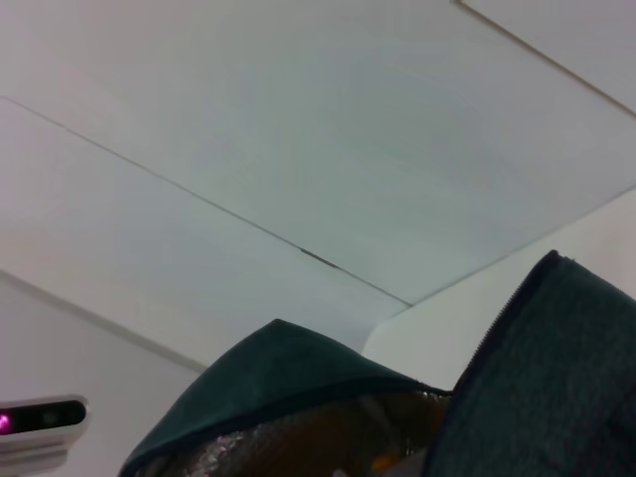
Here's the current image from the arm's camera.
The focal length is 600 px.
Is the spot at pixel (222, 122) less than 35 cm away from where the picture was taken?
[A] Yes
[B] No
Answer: [B]
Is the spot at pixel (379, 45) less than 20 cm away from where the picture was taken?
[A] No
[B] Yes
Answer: [A]
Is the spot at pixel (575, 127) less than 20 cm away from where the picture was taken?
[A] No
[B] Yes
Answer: [A]
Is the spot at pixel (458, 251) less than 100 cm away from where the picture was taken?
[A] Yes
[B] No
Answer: [A]
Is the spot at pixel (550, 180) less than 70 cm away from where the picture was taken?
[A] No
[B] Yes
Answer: [B]
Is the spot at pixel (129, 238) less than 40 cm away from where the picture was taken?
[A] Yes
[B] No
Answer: [B]
